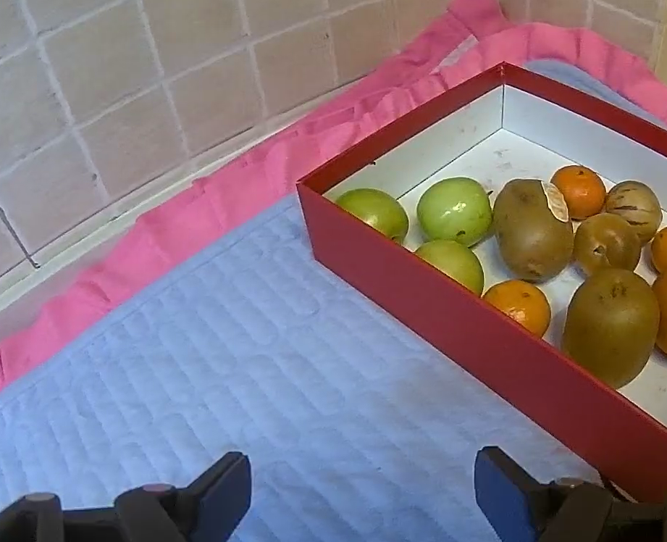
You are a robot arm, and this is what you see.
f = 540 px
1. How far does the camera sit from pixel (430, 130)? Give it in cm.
39
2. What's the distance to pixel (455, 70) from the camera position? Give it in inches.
19
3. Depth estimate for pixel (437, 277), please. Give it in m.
0.26
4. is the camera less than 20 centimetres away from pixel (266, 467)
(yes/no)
no
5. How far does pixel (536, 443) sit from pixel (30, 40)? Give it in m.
0.39
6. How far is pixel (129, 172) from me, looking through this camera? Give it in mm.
398
